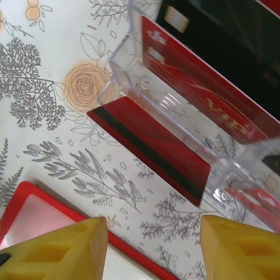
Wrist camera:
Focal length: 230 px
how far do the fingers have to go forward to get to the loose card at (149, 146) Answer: 59 millimeters.
